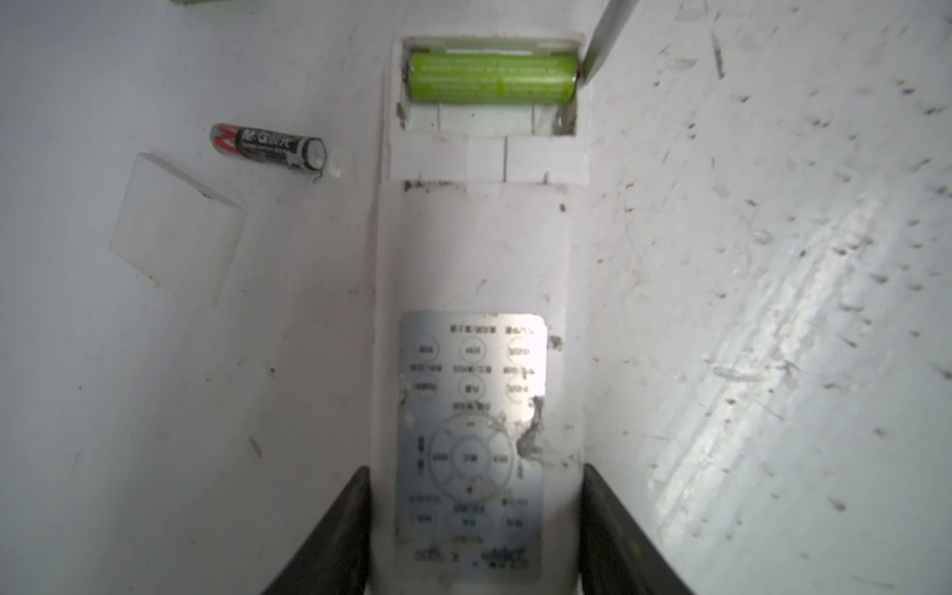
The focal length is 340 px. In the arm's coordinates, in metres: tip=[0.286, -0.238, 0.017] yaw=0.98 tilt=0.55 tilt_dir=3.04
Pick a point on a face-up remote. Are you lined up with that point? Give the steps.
Face-up remote: at (471, 358)
Going straight down, the gripper lands at: (471, 483)
Error right in the picture ≈ 0.005 m
Error up in the picture ≈ 0.036 m
Picture right, in the arm's axes = (cos(yaw), sin(yaw)) = (cos(0.98), sin(0.98)) = (0.557, 0.830)
Picture up, in the arm's axes = (-sin(yaw), cos(yaw)) = (-0.830, 0.557)
Move = error right × picture right + error up × picture up = 0.005 × (0.557, 0.830) + 0.036 × (-0.830, 0.557) = (-0.027, 0.024) m
New position = tip + move = (0.286, -0.238) + (-0.027, 0.024) = (0.259, -0.214) m
Length of the move = √((-0.027)² + 0.024²) = 0.036 m
Lined up (within 0.02 m)? 0.036 ≥ 0.02, so no
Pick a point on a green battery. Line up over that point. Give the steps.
Green battery: at (444, 77)
Going straight down, the gripper lands at: (471, 483)
Error right in the picture ≈ -0.003 m
Error up in the picture ≈ 0.102 m
Picture right, in the arm's axes = (cos(yaw), sin(yaw)) = (cos(0.98), sin(0.98)) = (0.557, 0.830)
Picture up, in the arm's axes = (-sin(yaw), cos(yaw)) = (-0.830, 0.557)
Move = error right × picture right + error up × picture up = -0.003 × (0.557, 0.830) + 0.102 × (-0.830, 0.557) = (-0.086, 0.054) m
New position = tip + move = (0.286, -0.238) + (-0.086, 0.054) = (0.200, -0.184) m
Length of the move = √((-0.086)² + 0.054²) = 0.102 m
Lined up before the move (within 0.02 m)? 0.102 ≥ 0.02, so no
